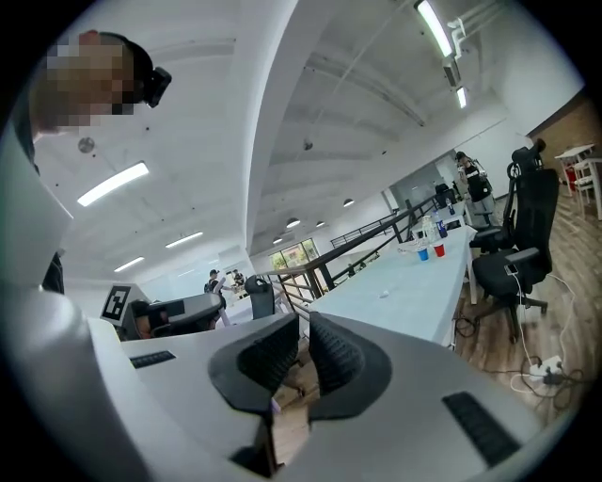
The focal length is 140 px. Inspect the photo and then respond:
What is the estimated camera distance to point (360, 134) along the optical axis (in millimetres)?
3640

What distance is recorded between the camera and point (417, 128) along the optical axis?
3646 mm

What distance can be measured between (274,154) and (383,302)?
12.907ft

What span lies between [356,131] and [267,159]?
12.053 feet

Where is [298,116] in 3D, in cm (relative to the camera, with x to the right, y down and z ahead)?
(-12.6, -271.1, 249.2)

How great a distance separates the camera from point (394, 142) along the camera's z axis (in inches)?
176.27

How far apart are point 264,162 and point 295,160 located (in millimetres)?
2861

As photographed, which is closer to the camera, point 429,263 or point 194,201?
point 429,263

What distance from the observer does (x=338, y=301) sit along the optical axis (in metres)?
0.886

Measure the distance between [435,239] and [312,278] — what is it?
113.6 centimetres

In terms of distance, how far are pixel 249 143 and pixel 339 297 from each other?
1630 millimetres

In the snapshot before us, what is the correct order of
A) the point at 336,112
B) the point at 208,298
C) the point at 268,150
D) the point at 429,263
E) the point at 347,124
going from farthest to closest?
the point at 347,124 → the point at 336,112 → the point at 268,150 → the point at 429,263 → the point at 208,298

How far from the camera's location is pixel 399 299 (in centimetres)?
57.3

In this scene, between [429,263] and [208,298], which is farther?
[429,263]

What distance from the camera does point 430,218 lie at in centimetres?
95.8

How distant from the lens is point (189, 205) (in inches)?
139.63

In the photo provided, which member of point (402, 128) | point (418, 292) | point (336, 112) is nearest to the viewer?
point (418, 292)

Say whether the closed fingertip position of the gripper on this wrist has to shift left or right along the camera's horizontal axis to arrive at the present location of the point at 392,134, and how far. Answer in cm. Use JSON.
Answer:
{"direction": "right", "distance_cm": 319.8}

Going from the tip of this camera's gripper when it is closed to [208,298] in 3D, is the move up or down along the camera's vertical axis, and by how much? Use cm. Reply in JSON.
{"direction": "down", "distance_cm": 2.5}

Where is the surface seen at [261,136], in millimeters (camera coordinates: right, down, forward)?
(-387, -952, 1097)

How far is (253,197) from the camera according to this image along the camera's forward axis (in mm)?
2112

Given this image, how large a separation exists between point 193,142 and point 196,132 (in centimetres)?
24.5

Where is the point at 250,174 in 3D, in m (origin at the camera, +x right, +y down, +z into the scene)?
(-0.645, -0.803, 1.556)

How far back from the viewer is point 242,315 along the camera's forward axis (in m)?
1.760

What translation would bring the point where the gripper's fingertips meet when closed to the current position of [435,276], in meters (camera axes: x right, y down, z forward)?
(0.678, 0.126, 0.462)

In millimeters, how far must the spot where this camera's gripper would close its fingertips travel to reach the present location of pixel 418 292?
717

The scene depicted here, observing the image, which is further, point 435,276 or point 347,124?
point 347,124
